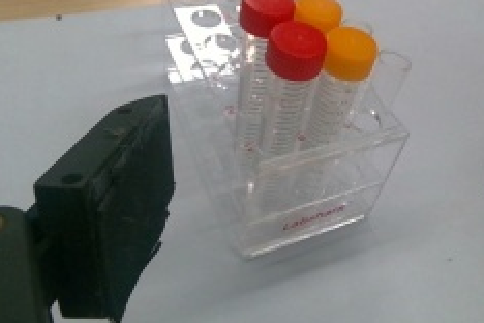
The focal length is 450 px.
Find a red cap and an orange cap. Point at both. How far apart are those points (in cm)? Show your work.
Red cap: pixel (298, 42), depth ≈ 15.6 cm
Orange cap: pixel (352, 48), depth ≈ 16.7 cm
Offset in the image plane ≈ 2.0 cm
Depth offset = 16.7 − 15.6 = 1.1 cm
Straight-line distance = √(offset in the image plane² + depth offset²) = √(2.0² + 1.1²) = 2.3 cm
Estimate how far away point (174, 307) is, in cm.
20.9
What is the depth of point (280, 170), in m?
0.185
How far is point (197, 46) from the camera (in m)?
0.239
